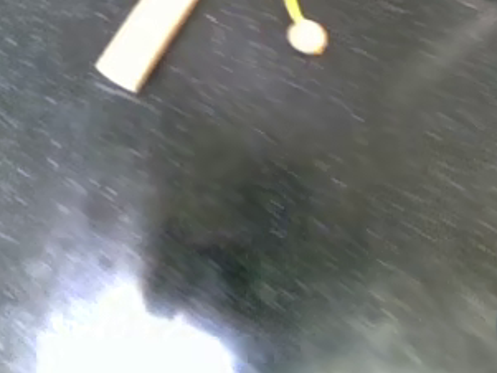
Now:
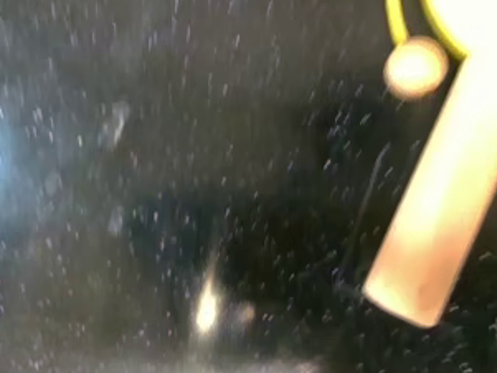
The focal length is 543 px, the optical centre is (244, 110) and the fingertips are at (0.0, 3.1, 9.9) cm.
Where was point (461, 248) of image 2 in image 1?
[153, 52]
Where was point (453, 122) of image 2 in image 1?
out of view
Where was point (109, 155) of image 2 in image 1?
out of view
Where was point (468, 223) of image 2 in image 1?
[159, 40]
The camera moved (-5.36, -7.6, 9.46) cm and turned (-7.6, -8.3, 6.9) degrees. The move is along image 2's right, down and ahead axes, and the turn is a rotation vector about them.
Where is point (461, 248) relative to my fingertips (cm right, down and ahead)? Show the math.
Same point in image 1: (153, 52)
Lens distortion: small
Corrected for the turn = (153, 52) rotated by (7.6, 8.3, -6.9) degrees = (221, -14)
Shift in y = -14 - 248 = -262 px
Pixels from centre = -14 - 110 = -124 px
Depth = (focal length * move down - pixels from centre * move ahead) / shift = (543 * (-7.6) - (-124) * 9.46) / (-262) = (-4126.8 - (-1173.04)) / (-262) = -2953.76 / (-262) = 11.3 cm
Right of the camera = (x - centre x) * depth / focal length = (461 - 244) * 11.3 / 543 = 4.5 cm
Down from the camera = (y - centre y) * depth / focal length = (248 - 110) * 11.3 / 543 = 2.9 cm
Offset = (right, down, depth) - fingertips = (4.5, 2.9, 11.3) - (0.0, 3.1, 9.9) = (4.5, -0.2, 1.4) cm
If I closed now, would that point be between the fingertips? maybe
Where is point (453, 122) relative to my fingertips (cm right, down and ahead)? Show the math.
Same point in image 1: out of view, so can't triangulate
Depth by eye: about 10.7 cm
Right of the camera = (x - centre x) * depth / focal length = (453 - 244) * 10.7 / 543 = 4.1 cm
Down from the camera = (y - centre y) * depth / focal length = (122 - 110) * 10.7 / 543 = 0.2 cm
Offset = (right, down, depth) - fingertips = (4.1, 0.2, 10.7) - (0.0, 3.1, 9.9) = (4.1, -2.9, 0.8) cm
If I closed now, would that point be between the fingertips? no
